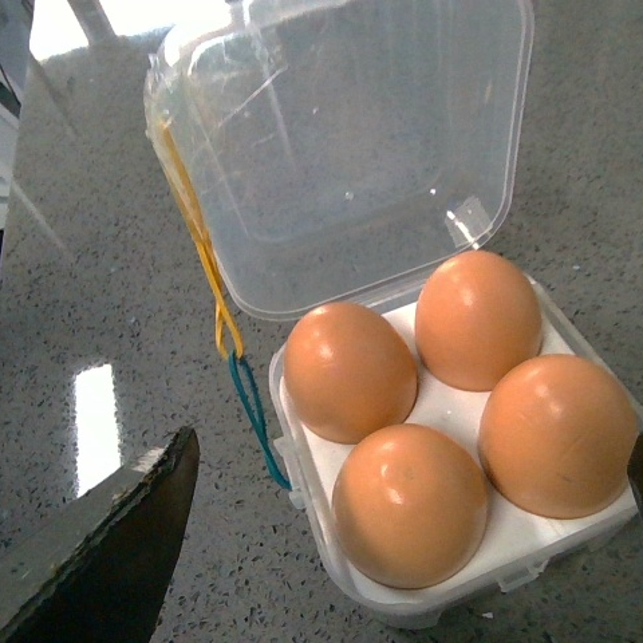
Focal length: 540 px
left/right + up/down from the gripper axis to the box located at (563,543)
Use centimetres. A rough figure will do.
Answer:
5 centimetres to the right, 5 centimetres down
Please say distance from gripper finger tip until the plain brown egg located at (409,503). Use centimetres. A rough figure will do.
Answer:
4 centimetres
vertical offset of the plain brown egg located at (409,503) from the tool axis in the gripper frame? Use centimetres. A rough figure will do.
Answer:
3 centimetres down
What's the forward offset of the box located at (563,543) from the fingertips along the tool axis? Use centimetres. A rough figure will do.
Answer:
2 centimetres
